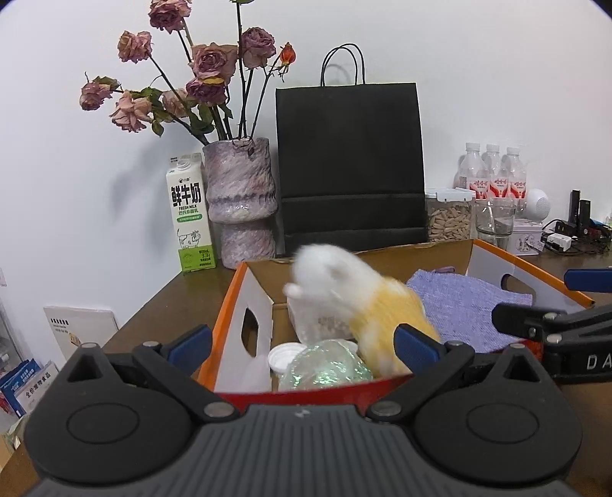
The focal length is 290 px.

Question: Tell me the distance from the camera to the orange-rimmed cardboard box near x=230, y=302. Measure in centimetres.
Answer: 24.7 centimetres

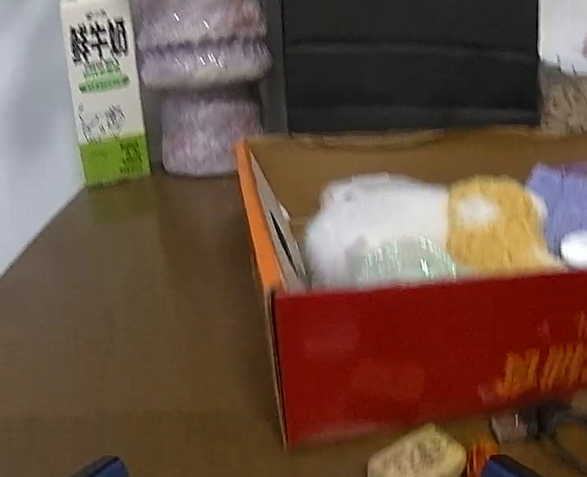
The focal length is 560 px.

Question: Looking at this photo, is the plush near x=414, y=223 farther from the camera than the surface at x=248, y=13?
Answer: no

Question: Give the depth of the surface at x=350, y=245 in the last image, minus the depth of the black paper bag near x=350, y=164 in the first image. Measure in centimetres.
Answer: -22.3 centimetres

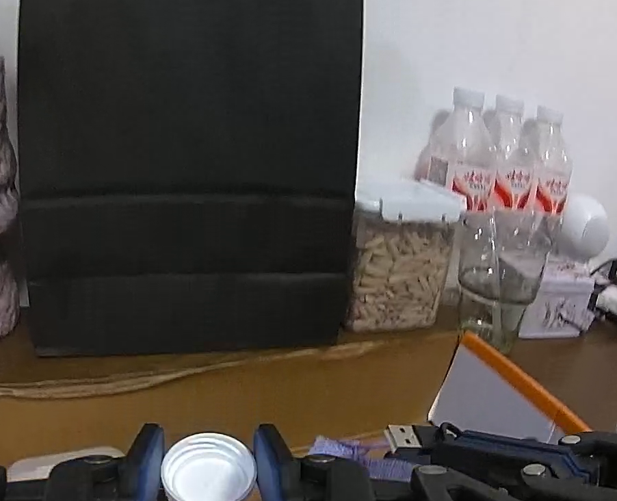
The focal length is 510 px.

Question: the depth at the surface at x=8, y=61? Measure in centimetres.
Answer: 38.1 centimetres

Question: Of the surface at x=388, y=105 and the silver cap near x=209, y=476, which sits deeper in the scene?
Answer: the surface at x=388, y=105

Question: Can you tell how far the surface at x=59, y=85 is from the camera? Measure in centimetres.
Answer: 32.0 centimetres

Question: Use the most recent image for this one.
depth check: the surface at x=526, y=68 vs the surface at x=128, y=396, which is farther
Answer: the surface at x=526, y=68

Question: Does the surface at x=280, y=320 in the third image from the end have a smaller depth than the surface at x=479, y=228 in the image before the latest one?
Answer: no

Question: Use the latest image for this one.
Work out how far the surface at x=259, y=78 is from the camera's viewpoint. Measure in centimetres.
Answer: 35.9 centimetres

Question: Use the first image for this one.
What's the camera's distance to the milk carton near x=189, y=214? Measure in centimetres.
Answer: 52.5 centimetres

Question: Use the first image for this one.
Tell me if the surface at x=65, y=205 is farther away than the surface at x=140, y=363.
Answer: yes

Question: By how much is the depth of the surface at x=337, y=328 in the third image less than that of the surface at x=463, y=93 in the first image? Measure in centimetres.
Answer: 6.8 centimetres

